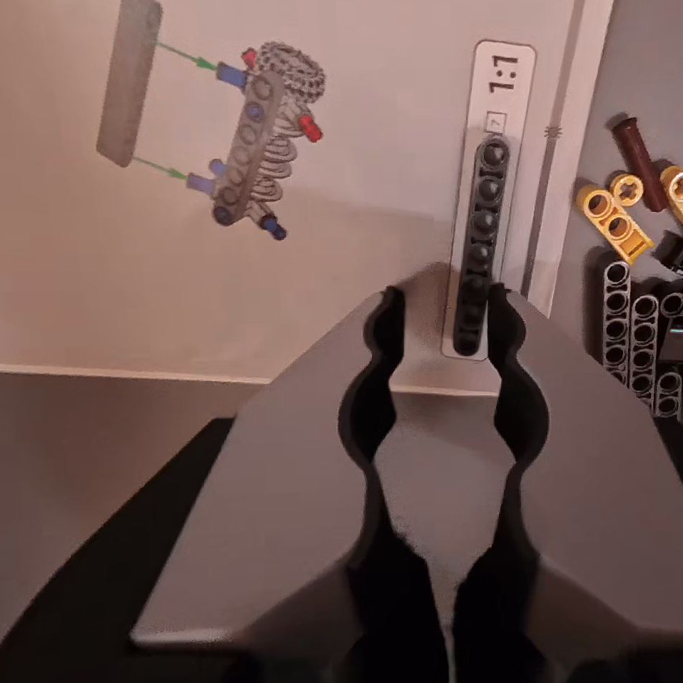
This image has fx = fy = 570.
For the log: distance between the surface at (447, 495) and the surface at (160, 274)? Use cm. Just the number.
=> 10.7
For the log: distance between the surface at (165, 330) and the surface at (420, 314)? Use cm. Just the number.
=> 6.8
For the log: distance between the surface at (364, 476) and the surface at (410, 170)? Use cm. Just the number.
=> 8.2
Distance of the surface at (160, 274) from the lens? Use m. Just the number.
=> 0.158
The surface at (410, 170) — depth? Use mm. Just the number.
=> 137
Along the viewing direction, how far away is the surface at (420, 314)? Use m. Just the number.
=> 0.155
